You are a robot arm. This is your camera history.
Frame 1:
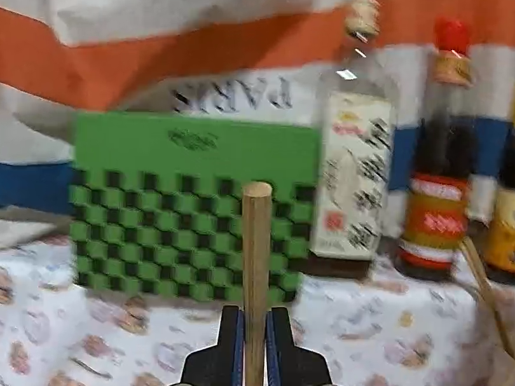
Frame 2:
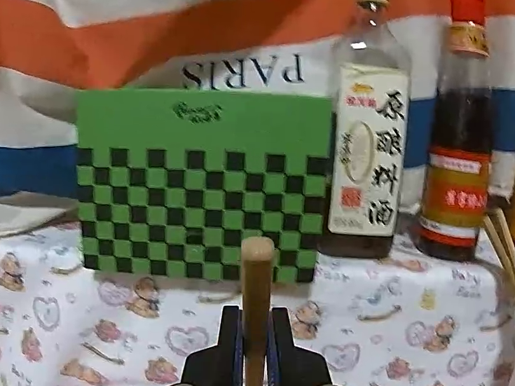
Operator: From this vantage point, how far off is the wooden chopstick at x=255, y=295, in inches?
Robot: ~3.9 inches.
